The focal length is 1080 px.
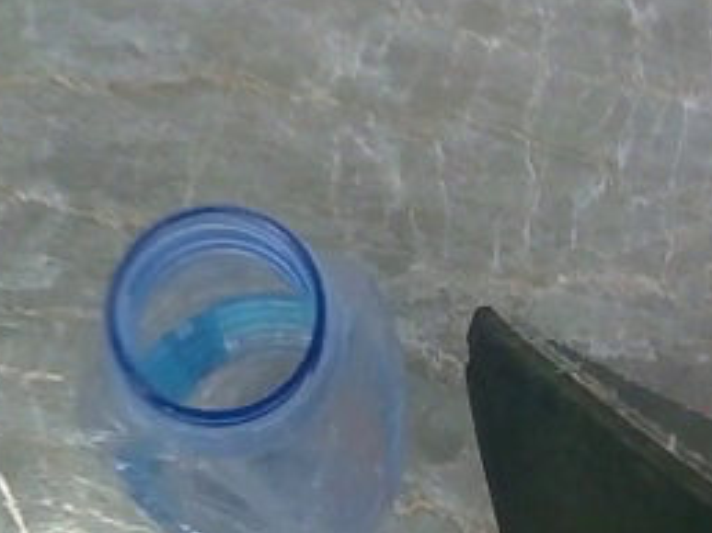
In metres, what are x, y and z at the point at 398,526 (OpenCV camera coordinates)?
(0.012, 0.079, 0.345)

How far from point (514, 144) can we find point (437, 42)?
0.046 metres

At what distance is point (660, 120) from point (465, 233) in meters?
0.079

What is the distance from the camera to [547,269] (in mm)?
370

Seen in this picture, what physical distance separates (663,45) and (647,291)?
0.090m

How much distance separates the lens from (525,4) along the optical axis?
0.397 m

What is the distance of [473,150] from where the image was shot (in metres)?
0.381

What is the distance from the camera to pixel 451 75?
388mm

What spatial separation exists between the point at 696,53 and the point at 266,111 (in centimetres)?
15.0

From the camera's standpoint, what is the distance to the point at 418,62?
38.9 centimetres

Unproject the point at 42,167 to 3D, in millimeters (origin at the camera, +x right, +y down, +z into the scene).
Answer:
(-112, -35, 373)

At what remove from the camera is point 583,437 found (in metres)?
0.115

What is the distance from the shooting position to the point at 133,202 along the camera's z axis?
0.371 metres

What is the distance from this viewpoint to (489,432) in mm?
146

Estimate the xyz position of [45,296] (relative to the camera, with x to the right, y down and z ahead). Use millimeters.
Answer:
(-106, 11, 360)

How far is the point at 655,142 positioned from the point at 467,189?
6.5 cm

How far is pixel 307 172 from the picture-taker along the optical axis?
376 mm
